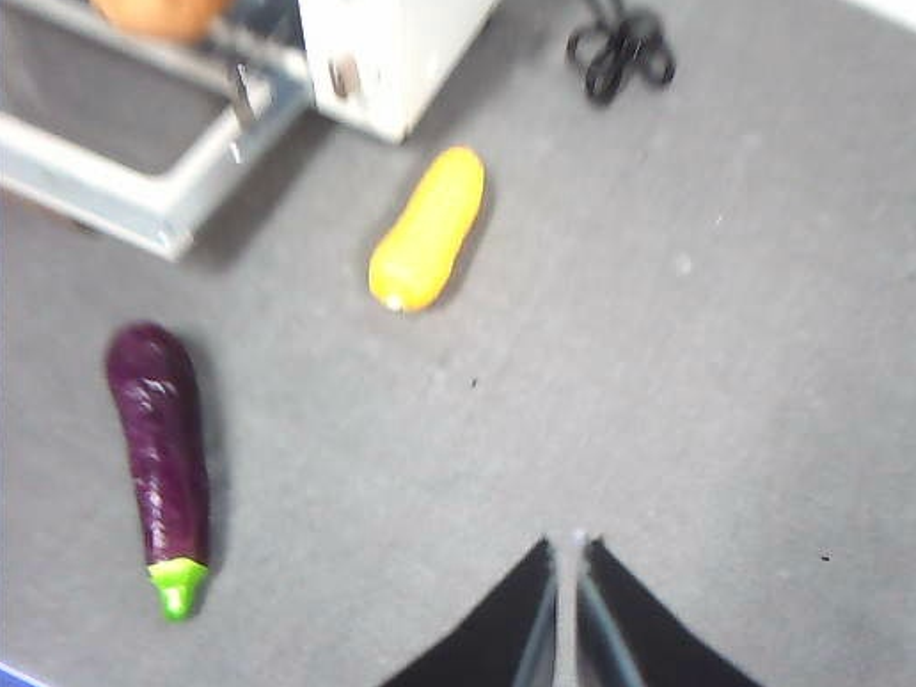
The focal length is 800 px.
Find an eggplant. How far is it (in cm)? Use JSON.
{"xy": [160, 462], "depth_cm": 42.3}
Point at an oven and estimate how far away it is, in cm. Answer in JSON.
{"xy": [394, 41], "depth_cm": 47.5}
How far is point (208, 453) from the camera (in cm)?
46.4
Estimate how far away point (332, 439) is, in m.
0.48
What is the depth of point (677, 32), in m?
0.69
